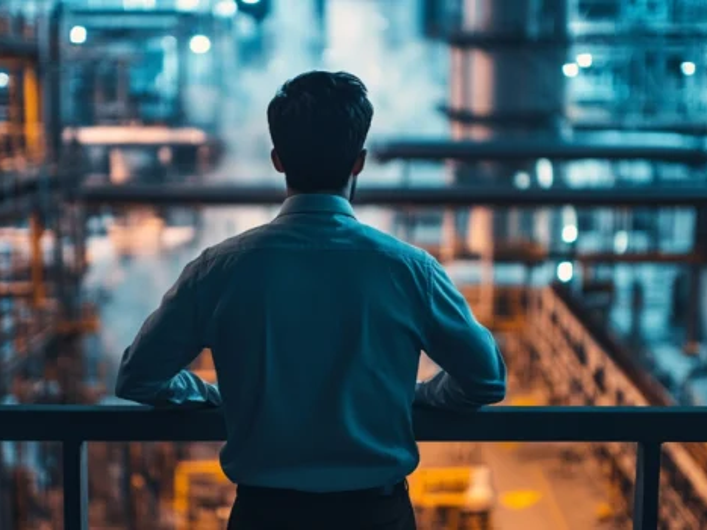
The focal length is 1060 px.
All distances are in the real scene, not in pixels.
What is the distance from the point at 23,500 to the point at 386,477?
8031 millimetres

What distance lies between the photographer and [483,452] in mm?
11013

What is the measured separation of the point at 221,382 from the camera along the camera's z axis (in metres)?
1.45

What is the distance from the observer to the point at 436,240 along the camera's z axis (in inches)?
762

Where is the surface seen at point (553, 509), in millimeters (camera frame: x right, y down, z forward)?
(1909, 2337, 10154)

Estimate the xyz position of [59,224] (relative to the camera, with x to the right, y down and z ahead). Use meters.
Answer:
(-3.07, -0.42, 10.94)

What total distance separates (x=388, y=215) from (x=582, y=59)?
4229mm

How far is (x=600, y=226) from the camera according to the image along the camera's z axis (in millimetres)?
18683

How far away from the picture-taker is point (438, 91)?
23.5 meters

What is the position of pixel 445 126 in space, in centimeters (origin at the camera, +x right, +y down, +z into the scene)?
(199, -299, 2283)

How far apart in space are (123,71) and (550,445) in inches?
431

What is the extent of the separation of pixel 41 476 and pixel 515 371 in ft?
21.6

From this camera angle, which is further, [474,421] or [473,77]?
[473,77]

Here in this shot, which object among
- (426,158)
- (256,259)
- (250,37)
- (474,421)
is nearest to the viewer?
(256,259)

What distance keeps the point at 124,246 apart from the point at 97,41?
3449 millimetres

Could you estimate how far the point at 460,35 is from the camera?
42.1 feet

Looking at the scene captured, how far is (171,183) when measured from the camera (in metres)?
11.4

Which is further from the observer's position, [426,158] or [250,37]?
[250,37]

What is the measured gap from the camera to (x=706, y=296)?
31.6 feet

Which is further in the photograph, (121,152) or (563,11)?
(121,152)

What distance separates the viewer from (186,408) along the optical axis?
62.8 inches

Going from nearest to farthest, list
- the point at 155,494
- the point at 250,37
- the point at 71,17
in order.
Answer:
the point at 155,494, the point at 71,17, the point at 250,37

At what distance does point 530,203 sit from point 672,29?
462cm
